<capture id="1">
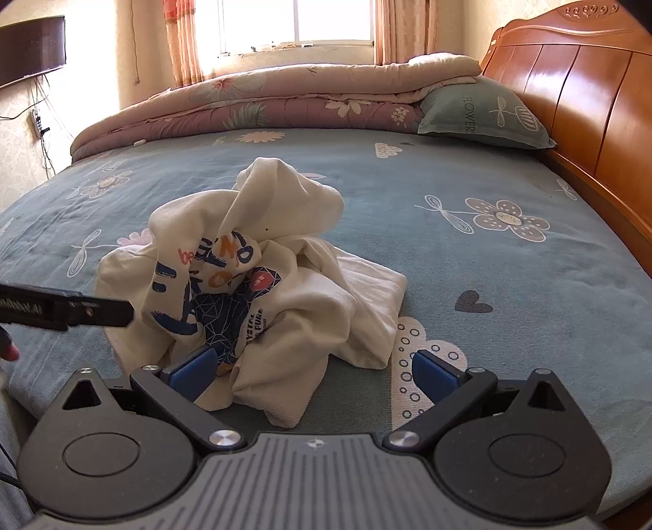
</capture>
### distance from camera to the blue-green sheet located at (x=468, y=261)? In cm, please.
~34.4cm

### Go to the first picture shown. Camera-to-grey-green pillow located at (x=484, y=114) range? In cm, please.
~68.2cm

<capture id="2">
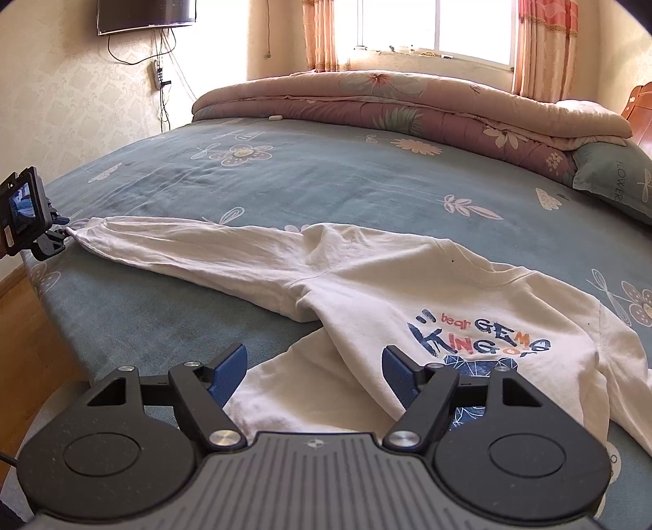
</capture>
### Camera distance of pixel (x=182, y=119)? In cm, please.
~172.9cm

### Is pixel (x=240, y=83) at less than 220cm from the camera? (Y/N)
Y

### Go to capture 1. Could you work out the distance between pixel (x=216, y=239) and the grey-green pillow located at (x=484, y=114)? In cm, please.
~87.6cm

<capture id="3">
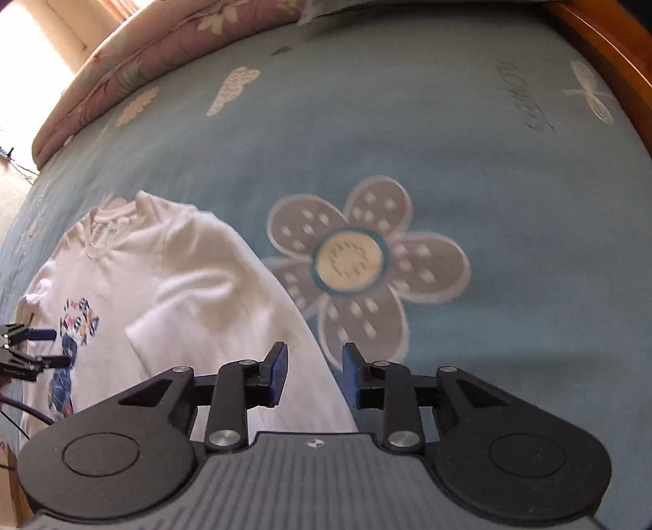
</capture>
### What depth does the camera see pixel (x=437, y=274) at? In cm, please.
~18.5cm

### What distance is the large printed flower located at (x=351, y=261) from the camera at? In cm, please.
~21.4cm

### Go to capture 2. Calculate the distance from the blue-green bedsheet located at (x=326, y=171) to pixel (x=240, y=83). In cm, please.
~98.3cm

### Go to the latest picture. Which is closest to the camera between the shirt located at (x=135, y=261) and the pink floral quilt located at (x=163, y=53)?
The shirt

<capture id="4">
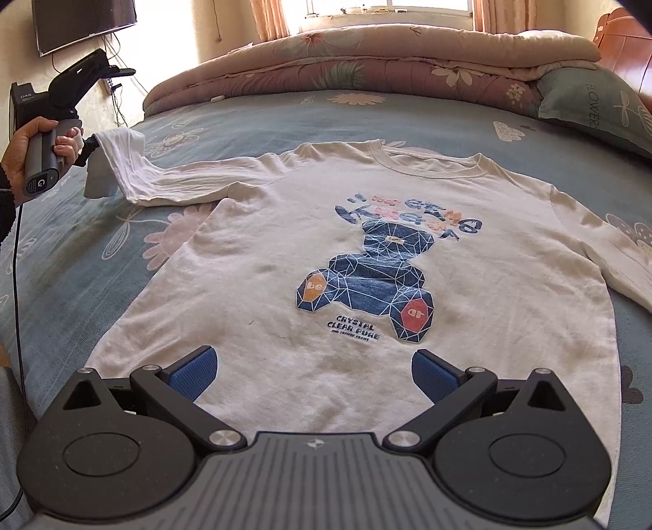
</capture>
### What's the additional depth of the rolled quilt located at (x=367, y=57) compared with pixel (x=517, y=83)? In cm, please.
~16.8cm

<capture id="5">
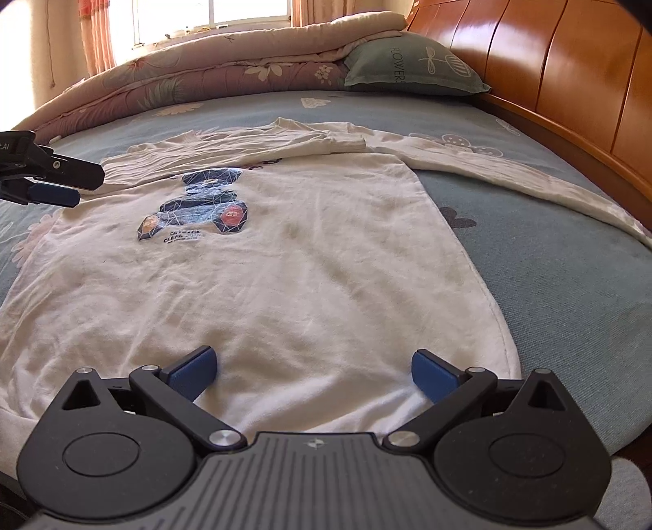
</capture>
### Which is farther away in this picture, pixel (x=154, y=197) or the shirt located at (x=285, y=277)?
Pixel (x=154, y=197)

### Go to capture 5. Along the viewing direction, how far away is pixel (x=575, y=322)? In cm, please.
~15.8cm

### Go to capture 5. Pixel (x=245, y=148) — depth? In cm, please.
~36.5cm

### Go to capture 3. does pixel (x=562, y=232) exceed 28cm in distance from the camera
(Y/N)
N

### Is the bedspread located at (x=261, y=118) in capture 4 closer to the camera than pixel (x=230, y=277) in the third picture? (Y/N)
N

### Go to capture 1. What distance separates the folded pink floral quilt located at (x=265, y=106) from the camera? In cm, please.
~91.8cm

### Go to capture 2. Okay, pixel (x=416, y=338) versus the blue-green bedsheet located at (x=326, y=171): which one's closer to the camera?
Pixel (x=416, y=338)

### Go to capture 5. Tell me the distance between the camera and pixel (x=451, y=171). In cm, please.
~31.7cm

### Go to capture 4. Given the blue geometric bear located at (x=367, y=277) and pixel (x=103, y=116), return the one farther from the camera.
Pixel (x=103, y=116)

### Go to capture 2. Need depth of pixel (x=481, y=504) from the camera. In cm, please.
~3.5cm

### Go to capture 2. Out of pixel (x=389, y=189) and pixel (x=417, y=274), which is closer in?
Pixel (x=417, y=274)

